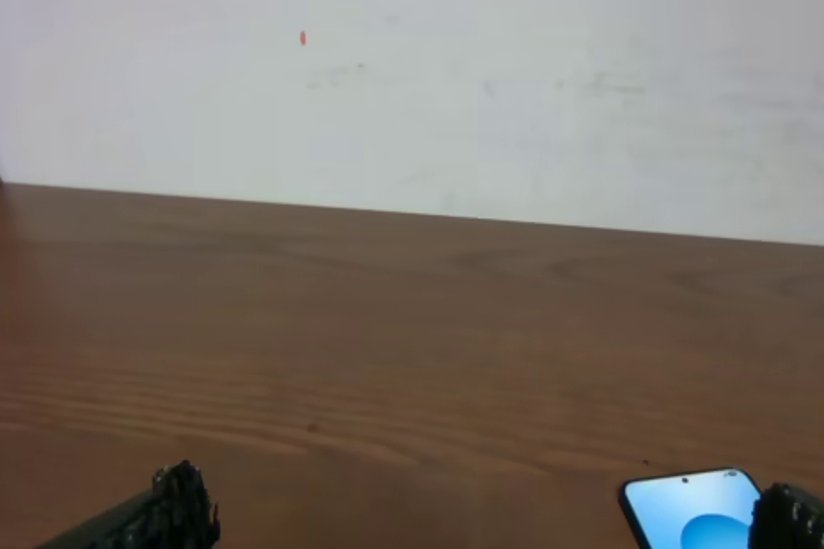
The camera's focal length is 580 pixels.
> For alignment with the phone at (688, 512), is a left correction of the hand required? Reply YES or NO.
NO
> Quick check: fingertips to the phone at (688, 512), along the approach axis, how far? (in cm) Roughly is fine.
15 centimeters
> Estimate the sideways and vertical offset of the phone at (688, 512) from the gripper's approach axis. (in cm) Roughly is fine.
right 11 centimeters, down 15 centimeters
